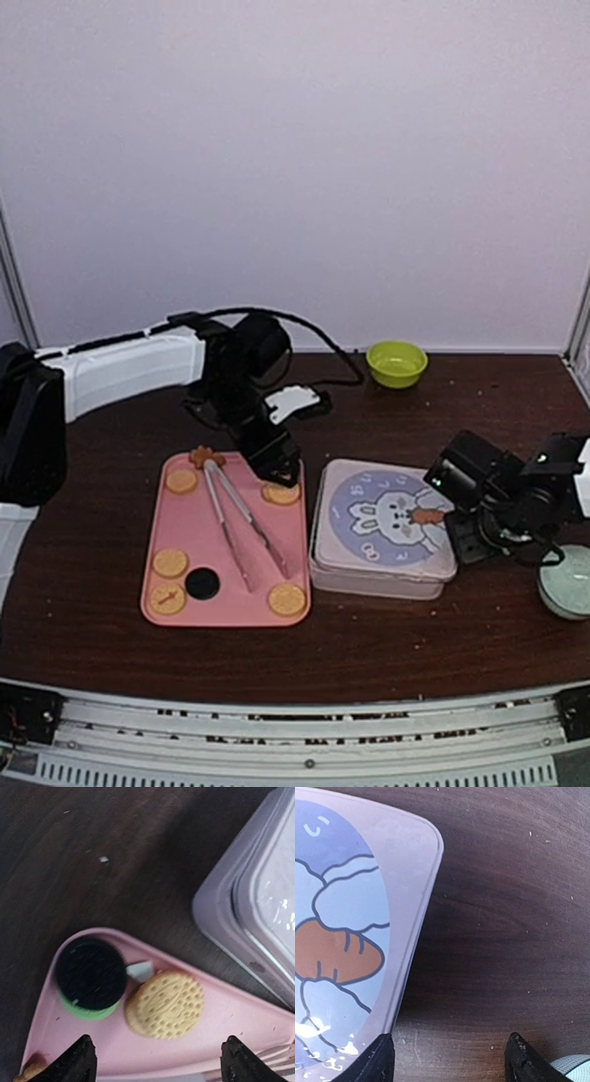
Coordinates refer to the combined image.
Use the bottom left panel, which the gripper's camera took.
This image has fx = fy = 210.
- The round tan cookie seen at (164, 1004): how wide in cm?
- 5 centimeters
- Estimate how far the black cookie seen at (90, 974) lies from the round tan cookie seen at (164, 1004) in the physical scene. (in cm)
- 5 centimeters
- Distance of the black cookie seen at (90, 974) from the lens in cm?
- 12 centimeters
